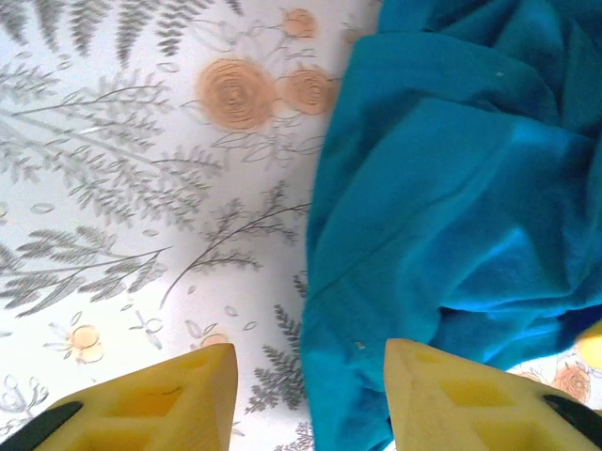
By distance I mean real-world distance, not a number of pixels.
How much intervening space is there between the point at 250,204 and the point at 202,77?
70 millimetres

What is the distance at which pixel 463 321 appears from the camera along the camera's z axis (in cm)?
18.8

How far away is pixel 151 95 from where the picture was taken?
18.1 centimetres

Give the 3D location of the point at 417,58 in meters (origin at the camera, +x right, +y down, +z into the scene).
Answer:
(0.059, -0.087, 0.190)

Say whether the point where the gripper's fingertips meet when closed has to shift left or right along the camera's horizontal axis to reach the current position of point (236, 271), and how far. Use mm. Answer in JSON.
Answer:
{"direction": "left", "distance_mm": 36}

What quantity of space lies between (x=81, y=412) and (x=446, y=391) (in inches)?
2.60

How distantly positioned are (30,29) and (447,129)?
0.20 m

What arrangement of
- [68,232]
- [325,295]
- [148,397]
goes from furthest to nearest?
[68,232] → [325,295] → [148,397]

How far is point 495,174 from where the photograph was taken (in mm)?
169

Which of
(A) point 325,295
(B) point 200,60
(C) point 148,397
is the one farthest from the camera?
(B) point 200,60

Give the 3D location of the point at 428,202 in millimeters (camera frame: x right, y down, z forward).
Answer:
(52, -10, 152)

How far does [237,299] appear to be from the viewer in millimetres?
184

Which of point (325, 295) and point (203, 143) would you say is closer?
point (325, 295)

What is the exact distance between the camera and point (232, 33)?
195 mm

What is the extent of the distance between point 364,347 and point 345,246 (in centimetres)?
4.0

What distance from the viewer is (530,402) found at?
2.40 inches

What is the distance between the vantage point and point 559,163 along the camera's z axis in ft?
0.61

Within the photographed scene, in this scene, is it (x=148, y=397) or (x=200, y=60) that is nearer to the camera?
(x=148, y=397)

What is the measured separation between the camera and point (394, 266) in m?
0.14

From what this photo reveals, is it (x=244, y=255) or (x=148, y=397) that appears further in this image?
(x=244, y=255)

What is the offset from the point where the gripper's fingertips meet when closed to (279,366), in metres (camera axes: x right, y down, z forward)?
(-0.014, 0.038, 0.093)

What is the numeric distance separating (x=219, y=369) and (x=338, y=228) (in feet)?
0.29

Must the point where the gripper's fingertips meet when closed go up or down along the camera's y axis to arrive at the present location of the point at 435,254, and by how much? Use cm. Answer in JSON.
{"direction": "up", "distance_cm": 2.3}

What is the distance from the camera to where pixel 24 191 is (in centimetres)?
16.3

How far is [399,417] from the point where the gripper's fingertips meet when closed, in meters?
0.03

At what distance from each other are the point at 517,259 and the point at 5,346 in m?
0.23

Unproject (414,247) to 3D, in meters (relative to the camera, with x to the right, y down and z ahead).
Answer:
(0.043, 0.008, 0.144)
